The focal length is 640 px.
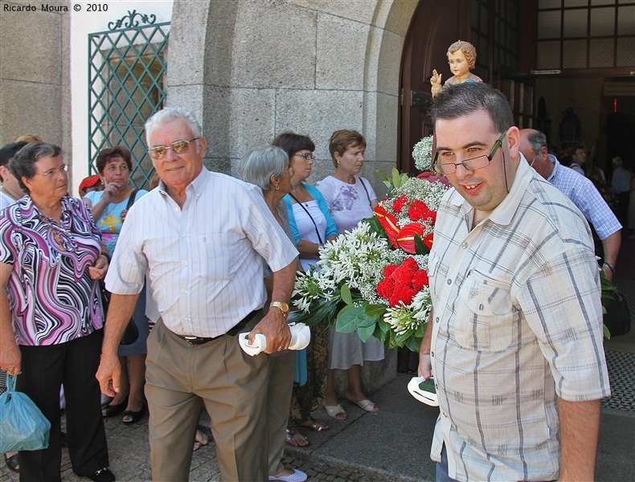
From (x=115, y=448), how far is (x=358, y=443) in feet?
5.34

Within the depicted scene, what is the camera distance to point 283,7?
525 centimetres

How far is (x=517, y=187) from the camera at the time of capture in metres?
1.85

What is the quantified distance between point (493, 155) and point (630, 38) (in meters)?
8.53

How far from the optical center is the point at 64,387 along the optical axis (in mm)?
3904

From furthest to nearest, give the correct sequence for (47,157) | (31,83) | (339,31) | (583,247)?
(31,83) > (339,31) > (47,157) > (583,247)

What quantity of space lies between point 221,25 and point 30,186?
7.67 ft

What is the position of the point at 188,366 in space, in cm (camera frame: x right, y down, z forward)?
(-58, 56, 287)

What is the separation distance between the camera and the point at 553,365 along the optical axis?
5.58 ft

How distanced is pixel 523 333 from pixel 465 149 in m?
0.54

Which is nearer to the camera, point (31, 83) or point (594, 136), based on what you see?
point (31, 83)

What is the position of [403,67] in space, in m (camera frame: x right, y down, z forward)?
(0.72, -1.47, 5.42)

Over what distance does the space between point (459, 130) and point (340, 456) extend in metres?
2.76

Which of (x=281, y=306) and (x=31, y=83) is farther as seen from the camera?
(x=31, y=83)

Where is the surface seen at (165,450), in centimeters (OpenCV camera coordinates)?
(-68, 94, 289)

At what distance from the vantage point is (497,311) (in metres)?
1.78

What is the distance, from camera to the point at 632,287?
8.63 metres

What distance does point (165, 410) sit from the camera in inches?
114

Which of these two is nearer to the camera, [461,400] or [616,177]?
[461,400]

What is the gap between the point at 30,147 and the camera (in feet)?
12.2

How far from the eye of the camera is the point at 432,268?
2154 millimetres

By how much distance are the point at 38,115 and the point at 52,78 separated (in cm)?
40

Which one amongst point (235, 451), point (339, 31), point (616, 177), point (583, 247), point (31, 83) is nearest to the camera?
point (583, 247)
